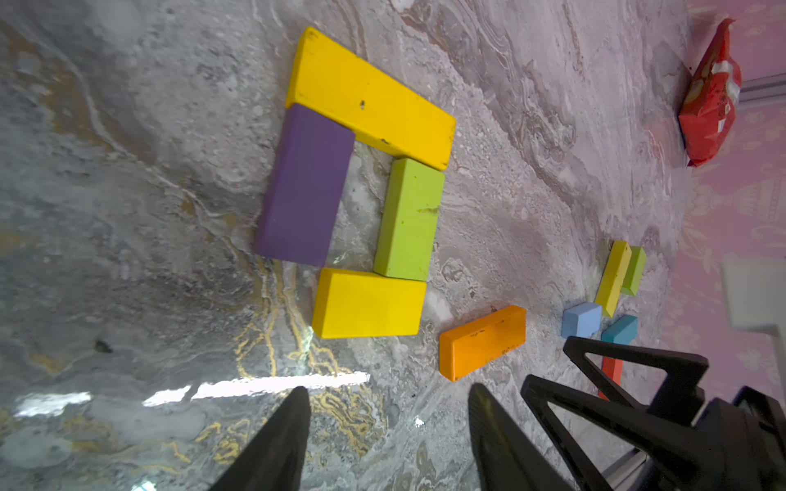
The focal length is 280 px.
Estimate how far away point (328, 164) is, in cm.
12.2
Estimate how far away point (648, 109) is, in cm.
38.5
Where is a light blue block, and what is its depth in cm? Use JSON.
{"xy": [582, 316], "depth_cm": 29.3}
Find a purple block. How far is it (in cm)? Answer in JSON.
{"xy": [315, 142], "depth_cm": 11.7}
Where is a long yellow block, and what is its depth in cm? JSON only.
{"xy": [337, 84], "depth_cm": 12.0}
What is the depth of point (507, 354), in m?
0.246
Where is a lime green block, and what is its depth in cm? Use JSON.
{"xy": [407, 230], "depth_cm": 15.0}
